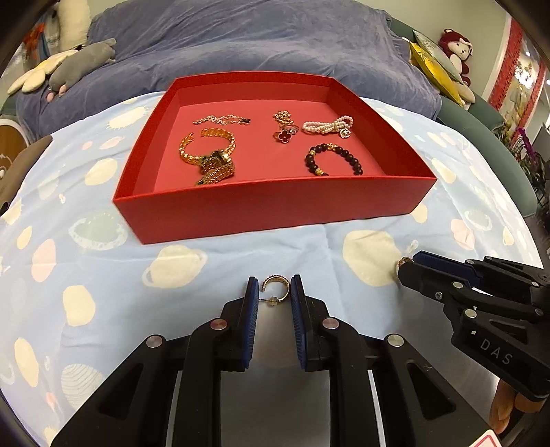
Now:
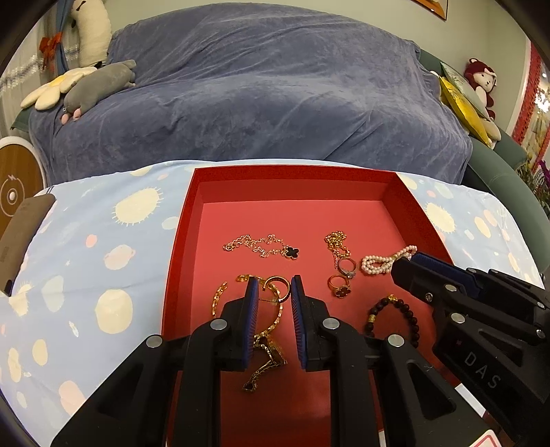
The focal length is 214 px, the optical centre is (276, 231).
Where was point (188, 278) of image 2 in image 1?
[165, 134]
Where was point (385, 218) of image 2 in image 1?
[328, 110]
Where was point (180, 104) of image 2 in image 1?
[160, 68]
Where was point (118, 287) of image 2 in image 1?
[108, 158]
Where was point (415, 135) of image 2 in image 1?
[379, 87]
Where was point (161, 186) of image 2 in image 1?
[148, 105]
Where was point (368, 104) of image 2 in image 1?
[333, 60]
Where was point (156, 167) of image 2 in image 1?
[143, 96]
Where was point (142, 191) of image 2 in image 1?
[131, 110]
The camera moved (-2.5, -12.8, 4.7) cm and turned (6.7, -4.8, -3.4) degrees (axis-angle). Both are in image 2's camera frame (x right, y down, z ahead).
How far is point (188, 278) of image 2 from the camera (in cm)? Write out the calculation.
In image 1: (165, 134)
Lens distortion: too large to triangulate
Depth by eye ≈ 16.7 cm
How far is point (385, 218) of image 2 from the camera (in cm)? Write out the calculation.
In image 1: (328, 110)
Lens distortion: too large to triangulate
Depth by eye ≈ 24.6 cm
